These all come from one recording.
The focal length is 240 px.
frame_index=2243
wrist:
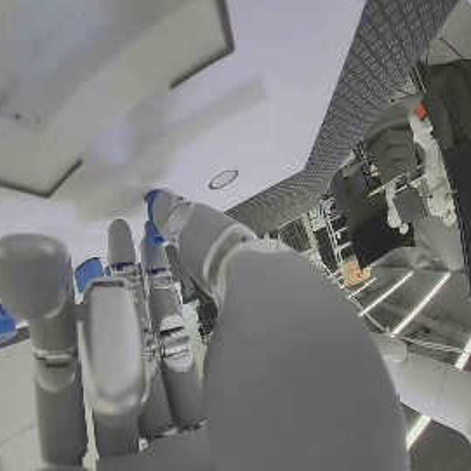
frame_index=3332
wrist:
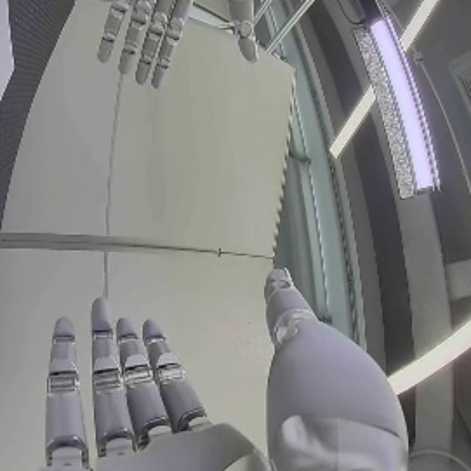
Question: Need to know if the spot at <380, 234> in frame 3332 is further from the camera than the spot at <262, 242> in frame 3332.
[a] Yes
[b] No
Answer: [a] Yes

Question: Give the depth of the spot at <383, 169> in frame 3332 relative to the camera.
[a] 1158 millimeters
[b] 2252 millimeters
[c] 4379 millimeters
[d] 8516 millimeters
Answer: [b] 2252 millimeters

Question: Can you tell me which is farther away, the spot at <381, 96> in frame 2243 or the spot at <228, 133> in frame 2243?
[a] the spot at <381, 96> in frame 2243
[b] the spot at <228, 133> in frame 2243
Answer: [a] the spot at <381, 96> in frame 2243

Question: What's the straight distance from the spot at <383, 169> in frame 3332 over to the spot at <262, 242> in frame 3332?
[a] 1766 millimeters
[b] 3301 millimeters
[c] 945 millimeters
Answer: [a] 1766 millimeters

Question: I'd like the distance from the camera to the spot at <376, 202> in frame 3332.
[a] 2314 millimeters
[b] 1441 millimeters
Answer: [a] 2314 millimeters

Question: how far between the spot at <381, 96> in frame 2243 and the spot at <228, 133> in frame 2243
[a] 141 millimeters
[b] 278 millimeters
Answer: [a] 141 millimeters

